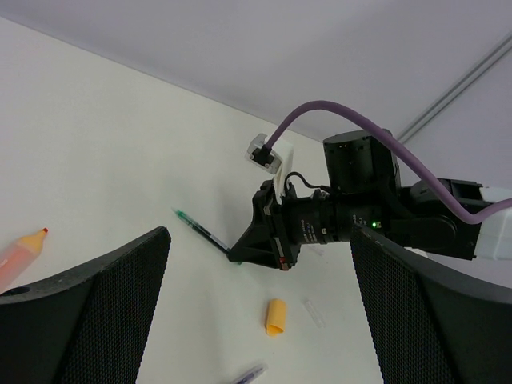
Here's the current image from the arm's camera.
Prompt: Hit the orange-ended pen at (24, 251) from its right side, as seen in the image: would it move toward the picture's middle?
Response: no

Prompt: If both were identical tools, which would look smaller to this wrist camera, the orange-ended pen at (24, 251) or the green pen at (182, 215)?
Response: the green pen

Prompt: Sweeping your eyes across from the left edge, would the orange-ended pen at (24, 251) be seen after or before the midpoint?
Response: before

